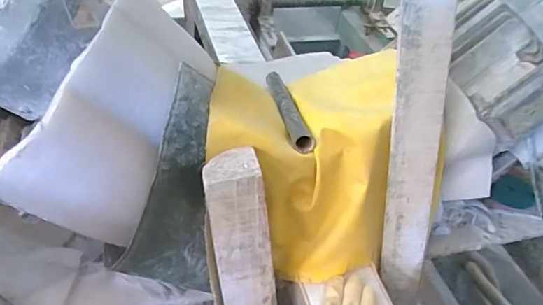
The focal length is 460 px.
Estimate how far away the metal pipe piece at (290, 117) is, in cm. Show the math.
Opposite edges: (268, 73), (308, 153)
Physical size ≈ 13.4 cm
Size in the image = sqrt((308 - 268)^2 + (153 - 73)^2) = 89 px
Depth = focal length * physical size / size in the image = 460 * 13.4 / 89 = 69.3 cm
